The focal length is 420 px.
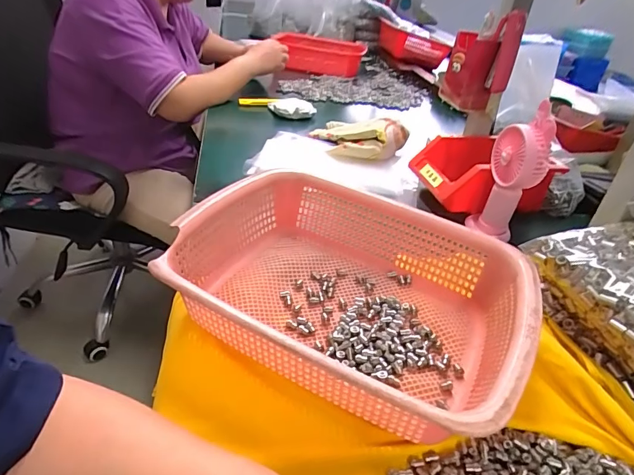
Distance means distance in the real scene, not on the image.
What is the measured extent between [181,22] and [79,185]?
461mm

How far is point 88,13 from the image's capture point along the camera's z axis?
798 mm

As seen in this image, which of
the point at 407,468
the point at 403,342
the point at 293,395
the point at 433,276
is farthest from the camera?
the point at 433,276

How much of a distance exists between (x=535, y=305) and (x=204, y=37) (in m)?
1.135

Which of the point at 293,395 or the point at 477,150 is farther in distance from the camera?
the point at 477,150

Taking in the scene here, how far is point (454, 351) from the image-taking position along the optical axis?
372mm

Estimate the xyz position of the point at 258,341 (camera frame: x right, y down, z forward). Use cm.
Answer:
(-4.3, 7.7, 31.1)

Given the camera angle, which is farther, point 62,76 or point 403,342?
point 62,76

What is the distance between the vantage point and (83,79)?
2.925 ft

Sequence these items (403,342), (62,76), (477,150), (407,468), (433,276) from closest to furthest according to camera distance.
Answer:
(407,468)
(403,342)
(433,276)
(477,150)
(62,76)

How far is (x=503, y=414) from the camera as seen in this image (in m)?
0.248

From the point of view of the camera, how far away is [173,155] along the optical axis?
109.0 cm

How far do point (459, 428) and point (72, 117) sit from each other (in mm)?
1054

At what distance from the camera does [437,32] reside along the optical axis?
2.158m

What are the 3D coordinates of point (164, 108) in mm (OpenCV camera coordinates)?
(-312, -264, 857)

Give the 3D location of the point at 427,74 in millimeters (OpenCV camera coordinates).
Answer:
(385, -568, 1459)

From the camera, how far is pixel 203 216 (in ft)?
1.259

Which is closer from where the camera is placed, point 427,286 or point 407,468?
point 407,468

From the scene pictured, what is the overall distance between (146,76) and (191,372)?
0.719m

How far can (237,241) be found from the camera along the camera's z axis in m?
0.437

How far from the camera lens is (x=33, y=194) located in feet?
3.460

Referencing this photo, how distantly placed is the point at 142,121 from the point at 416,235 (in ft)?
2.590

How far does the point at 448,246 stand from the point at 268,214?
194 millimetres
